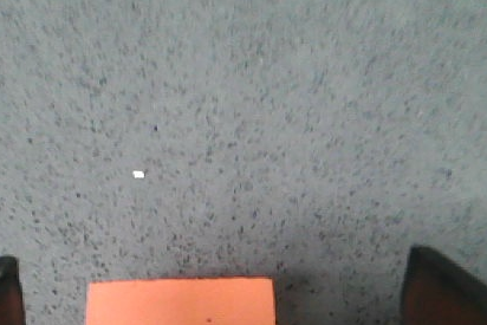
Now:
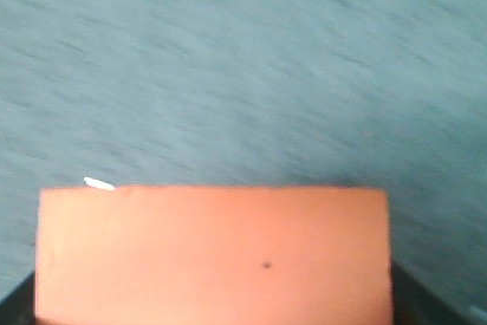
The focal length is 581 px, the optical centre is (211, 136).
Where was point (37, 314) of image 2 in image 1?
moved
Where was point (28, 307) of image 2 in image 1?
on the gripper
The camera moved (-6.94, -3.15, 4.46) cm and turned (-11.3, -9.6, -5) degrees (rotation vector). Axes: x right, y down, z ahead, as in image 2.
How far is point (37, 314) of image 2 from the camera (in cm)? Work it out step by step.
Same point in image 1: it moved, so can't triangulate
Depth ≈ 9.2 cm
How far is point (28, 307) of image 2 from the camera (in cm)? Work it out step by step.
Same point in image 1: it moves with the camera, so can't triangulate
Depth ≈ 9.2 cm
